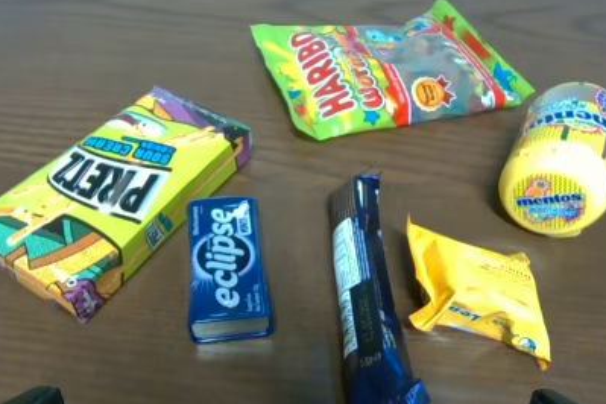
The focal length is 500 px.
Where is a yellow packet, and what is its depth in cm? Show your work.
Pixel: (477, 283)
Edge pixels: (467, 329), (491, 251)
Apparent span = √((491 − 467)² + (329 − 251)²) = 82 px
Actual span ≈ 3.9 cm
Distance from the camera = focal length × actual span / apparent span = 500 × 3.9 / 82 = 23.8 cm
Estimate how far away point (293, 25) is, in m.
0.452
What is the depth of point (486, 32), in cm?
45.8
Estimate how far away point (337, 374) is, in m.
0.233
